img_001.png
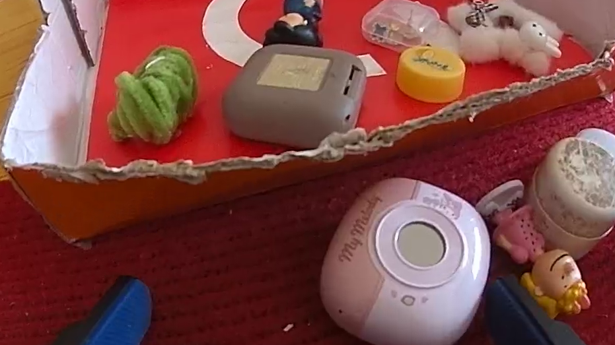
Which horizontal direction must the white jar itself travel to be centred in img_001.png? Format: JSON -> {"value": "left"}
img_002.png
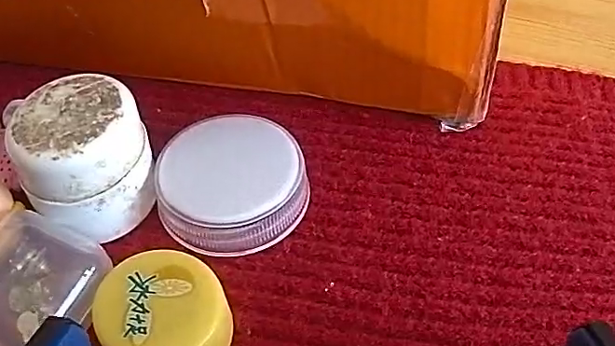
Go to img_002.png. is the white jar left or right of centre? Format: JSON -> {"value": "left"}
